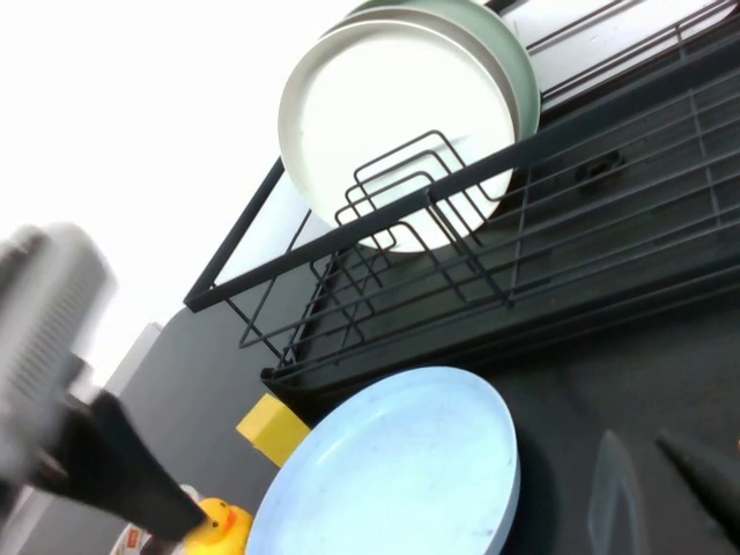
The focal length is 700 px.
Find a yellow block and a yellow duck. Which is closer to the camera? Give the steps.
Yellow block: pixel (272, 426), depth ≈ 52.0 cm
Yellow duck: pixel (219, 525), depth ≈ 47.0 cm
Depths: 47.0 < 52.0
Closer: yellow duck
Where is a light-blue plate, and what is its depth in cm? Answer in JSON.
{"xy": [393, 474], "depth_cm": 44.2}
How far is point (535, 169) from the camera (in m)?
0.60
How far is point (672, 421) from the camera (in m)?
0.36
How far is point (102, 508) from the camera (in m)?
0.30
